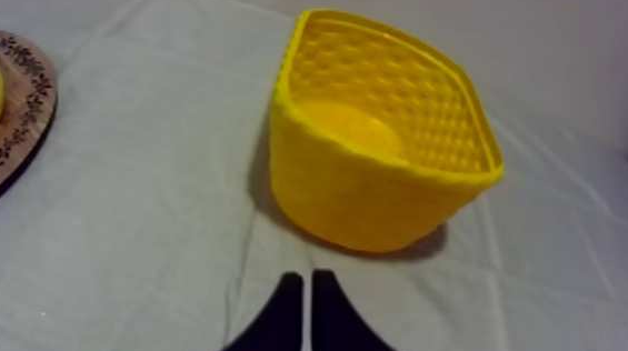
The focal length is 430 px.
Which is closer to where the photo was taken from, pixel [119, 196] or pixel [246, 152]? Reply in plain English. Pixel [119, 196].
How far is pixel [42, 63] from where the picture was taken? A rough figure will do. Reply in plain English. Approximately 37 cm.
camera to pixel [625, 271] distance pls
A rough figure will do. Reply in plain English. Approximately 44 cm.
Report the depth value at pixel [230, 260]. A rough figure will do. Reply in plain English. I'd say 30 cm.
What depth does the camera see pixel [158, 150] at? A rough figure will do. Reply in plain English. The camera is 36 cm from pixel [158, 150].
Please report the distance between the lens and pixel [352, 37]. A rough figure will do. Reply in plain English. It's 42 cm away.
Tell me the distance between pixel [158, 150] and pixel [246, 152]. A rough figure will do. Reply in plain English. Roughly 8 cm in a straight line.
What is the Euclidean distance between pixel [352, 37] and pixel [42, 63]? A rough figure will do. Reply in plain English. Close to 32 cm.
